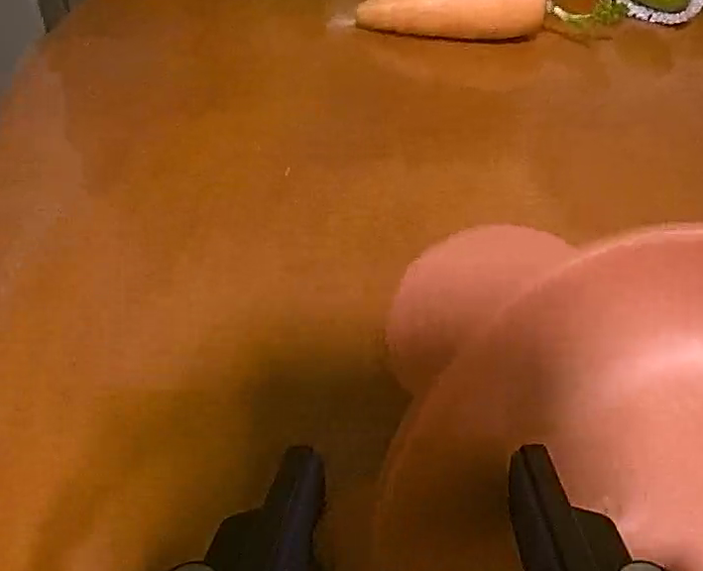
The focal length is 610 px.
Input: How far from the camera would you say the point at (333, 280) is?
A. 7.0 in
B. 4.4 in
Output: A. 7.0 in
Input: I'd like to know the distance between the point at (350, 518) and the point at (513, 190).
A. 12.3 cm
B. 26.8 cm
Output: A. 12.3 cm
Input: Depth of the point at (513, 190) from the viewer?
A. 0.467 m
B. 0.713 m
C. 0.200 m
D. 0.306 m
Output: C. 0.200 m
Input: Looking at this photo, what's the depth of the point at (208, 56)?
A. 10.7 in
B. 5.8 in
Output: A. 10.7 in
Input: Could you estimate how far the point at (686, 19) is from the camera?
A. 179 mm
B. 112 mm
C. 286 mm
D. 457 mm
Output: C. 286 mm
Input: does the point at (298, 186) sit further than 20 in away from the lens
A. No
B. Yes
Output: A. No
